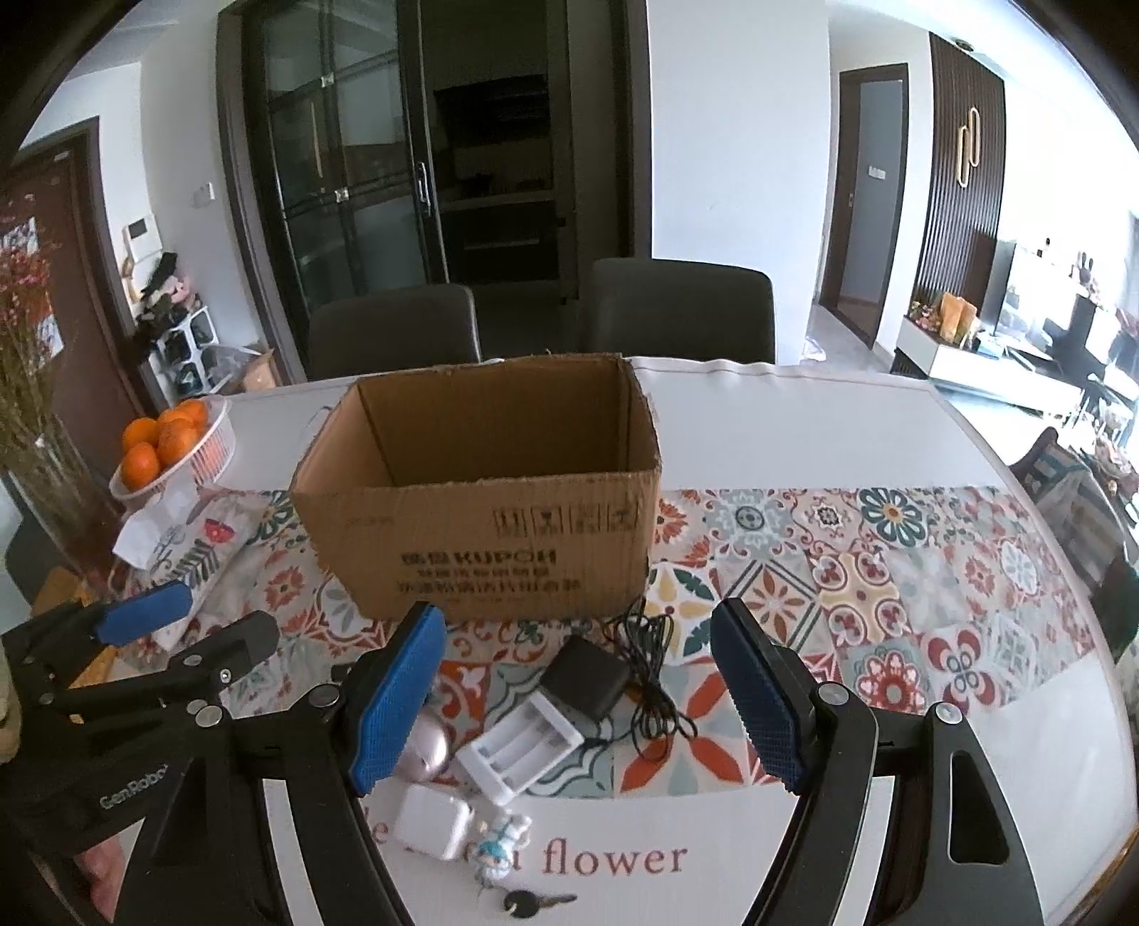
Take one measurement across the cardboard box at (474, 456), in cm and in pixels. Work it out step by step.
Real size: about 19.7 cm
Edge pixels: (472, 366), (479, 618)
Size in the image = sqrt((479 - 472)^2 + (618 - 366)^2) = 252 px
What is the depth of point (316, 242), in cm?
129.2
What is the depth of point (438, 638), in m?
0.099
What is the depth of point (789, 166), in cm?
99.1
